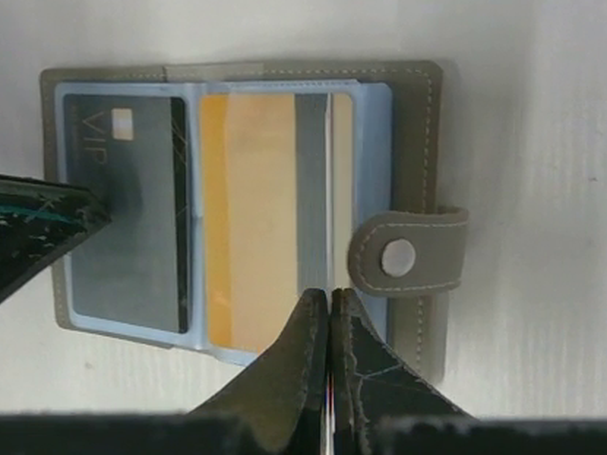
What distance separates pixel 148,151 from the camera? I need it in centimeters. 22.8 cm
What distance separates pixel 141,392 from the camera? I need it in centimeters. 25.8 cm
What distance separates pixel 302,405 from the camera? I need it in centimeters. 8.0 cm
What distance separates pixel 477,227 from the camera? I need it in centimeters. 18.6 cm
What distance separates pixel 372,16 from the camera? I need it in centimeters. 19.1 cm
What distance separates pixel 525,291 from the camera? I need it in centimeters. 18.3 cm
What distance is pixel 322,44 from the camera at? I need it in centimeters. 20.0 cm
Can you measure pixel 141,392 to pixel 322,44? I need it in centimeters. 15.5 cm
